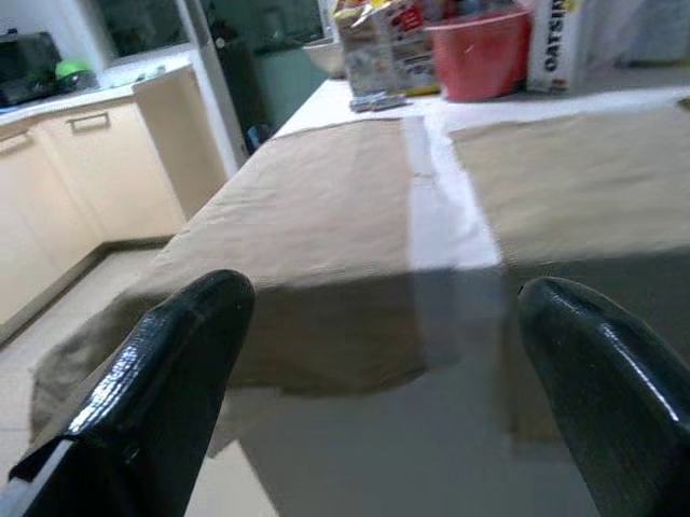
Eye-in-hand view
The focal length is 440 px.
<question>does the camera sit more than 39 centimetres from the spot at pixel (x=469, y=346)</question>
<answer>no</answer>
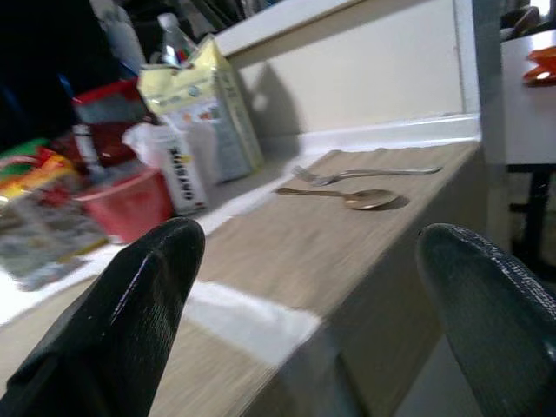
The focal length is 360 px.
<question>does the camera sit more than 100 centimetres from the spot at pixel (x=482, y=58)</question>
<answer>no</answer>
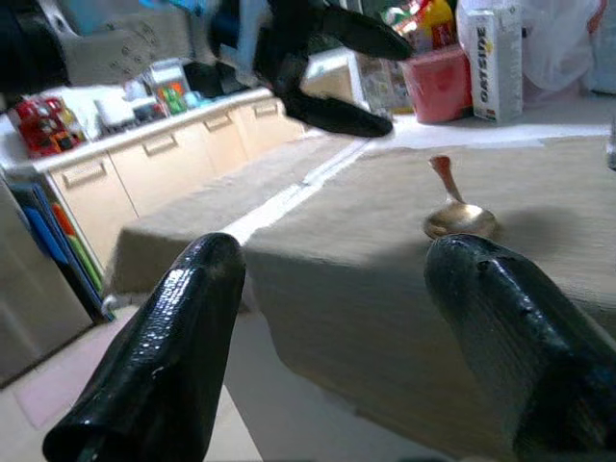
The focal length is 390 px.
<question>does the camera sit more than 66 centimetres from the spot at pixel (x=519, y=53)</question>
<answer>no</answer>
